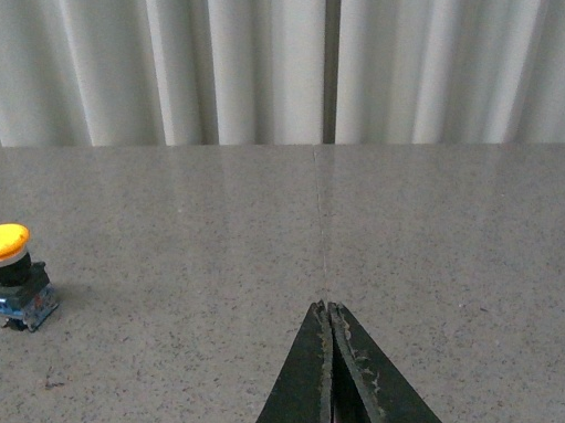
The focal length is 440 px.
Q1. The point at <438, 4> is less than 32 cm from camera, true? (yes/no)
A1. No.

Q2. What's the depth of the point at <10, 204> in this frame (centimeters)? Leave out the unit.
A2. 51

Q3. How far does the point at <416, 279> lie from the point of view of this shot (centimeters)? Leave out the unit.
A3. 38

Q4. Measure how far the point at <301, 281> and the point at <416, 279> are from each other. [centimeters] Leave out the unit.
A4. 10

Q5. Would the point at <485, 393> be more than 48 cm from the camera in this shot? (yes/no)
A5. No.

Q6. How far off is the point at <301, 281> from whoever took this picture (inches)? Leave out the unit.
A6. 15

